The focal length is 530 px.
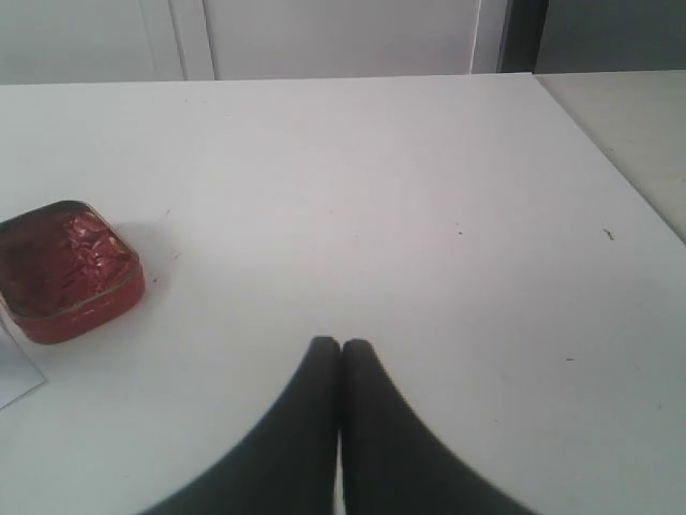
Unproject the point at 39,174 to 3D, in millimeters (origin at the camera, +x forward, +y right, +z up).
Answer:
(504, -286, 59)

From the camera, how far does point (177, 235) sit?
428 mm

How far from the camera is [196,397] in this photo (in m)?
0.304

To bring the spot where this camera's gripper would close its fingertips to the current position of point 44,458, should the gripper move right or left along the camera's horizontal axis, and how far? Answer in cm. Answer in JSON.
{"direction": "left", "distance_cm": 15.4}

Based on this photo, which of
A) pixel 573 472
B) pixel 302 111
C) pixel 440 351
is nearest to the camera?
pixel 573 472

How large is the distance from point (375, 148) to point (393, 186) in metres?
0.069

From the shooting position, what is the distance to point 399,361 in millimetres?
322

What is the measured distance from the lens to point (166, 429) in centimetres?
28.7

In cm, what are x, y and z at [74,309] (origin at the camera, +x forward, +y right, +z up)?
(33.3, -16.7, -4.5)

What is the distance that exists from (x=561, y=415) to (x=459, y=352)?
65mm

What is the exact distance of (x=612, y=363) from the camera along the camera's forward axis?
31.6 centimetres

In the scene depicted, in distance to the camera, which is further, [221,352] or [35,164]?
[35,164]

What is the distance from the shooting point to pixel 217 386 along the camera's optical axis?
310 millimetres

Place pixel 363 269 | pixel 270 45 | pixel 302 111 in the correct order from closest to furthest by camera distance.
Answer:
pixel 363 269 → pixel 302 111 → pixel 270 45

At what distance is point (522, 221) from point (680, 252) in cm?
11.2

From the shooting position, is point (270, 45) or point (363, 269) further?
point (270, 45)

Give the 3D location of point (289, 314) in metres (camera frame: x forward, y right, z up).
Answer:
(0.355, -0.035, -0.052)

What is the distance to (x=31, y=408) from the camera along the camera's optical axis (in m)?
0.303

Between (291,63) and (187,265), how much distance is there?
1.923 feet

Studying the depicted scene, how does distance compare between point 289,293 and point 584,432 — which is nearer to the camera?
point 584,432

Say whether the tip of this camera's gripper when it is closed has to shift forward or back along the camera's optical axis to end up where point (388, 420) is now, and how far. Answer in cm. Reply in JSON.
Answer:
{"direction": "back", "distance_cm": 3.6}

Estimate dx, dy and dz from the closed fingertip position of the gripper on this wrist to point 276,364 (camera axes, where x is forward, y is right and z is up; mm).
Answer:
(202, -40, -46)

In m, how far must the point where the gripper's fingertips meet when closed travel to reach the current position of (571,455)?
0.203

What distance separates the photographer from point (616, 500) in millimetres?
247

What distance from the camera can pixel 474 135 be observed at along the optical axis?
21.55 inches

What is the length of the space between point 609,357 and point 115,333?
0.309 meters

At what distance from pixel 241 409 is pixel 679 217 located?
0.376 metres
